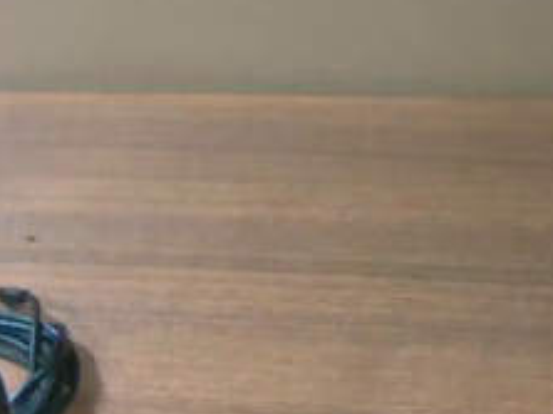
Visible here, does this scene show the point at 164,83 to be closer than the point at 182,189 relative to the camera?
No

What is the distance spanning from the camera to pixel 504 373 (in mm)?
363

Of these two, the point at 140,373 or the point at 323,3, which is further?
the point at 323,3

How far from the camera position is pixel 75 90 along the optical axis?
27.36 inches

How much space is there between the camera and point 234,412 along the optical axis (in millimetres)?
364

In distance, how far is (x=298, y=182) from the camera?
0.525 meters

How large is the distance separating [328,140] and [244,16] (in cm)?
13.4

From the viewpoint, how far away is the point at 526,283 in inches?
16.27

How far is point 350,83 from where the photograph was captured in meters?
0.643

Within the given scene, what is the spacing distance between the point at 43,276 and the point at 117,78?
0.854ft

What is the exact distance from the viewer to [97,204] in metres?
0.524

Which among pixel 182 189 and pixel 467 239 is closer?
pixel 467 239

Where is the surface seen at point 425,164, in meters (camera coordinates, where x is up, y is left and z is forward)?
(0.028, -0.099, 0.528)

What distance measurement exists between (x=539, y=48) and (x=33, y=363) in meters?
0.419

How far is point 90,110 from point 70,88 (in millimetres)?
59

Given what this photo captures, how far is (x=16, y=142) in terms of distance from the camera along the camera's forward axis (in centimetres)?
61.2

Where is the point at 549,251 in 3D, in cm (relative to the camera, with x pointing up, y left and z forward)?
(-2.5, -15.1, 43.4)

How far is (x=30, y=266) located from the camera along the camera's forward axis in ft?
1.560

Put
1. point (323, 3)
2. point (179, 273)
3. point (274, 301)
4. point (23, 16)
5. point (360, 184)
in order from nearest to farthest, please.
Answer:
point (274, 301) → point (179, 273) → point (360, 184) → point (323, 3) → point (23, 16)

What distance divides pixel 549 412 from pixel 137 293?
217mm

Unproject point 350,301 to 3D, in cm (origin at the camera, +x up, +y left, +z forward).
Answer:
(-4.8, -3.9, 41.8)

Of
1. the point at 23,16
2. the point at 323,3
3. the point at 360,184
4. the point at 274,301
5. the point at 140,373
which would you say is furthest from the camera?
the point at 23,16

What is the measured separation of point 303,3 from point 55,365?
0.347m
